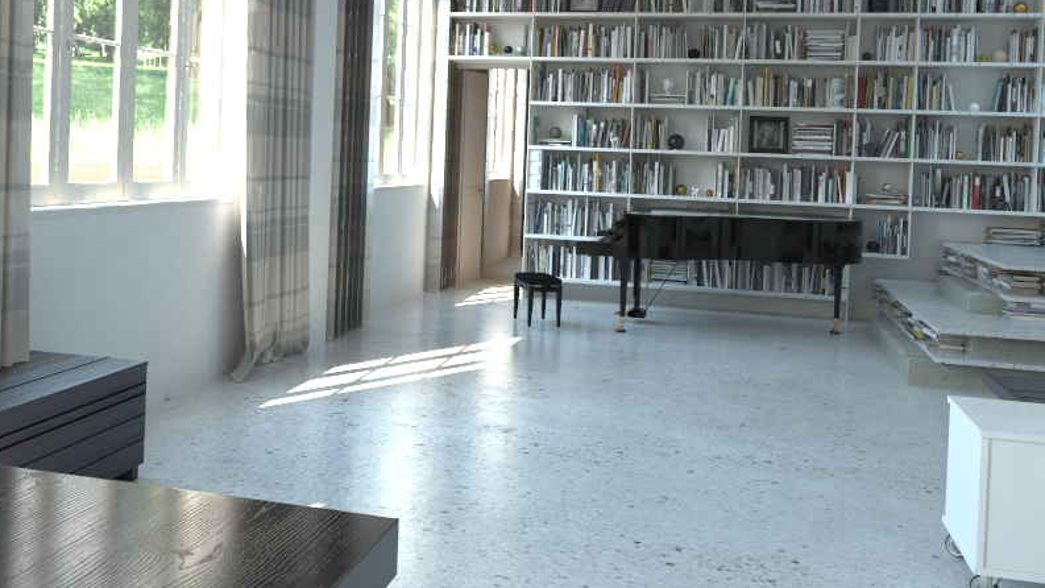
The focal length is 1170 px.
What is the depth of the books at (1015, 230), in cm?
884.8
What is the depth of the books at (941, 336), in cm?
665.4
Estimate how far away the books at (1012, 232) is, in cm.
884.8
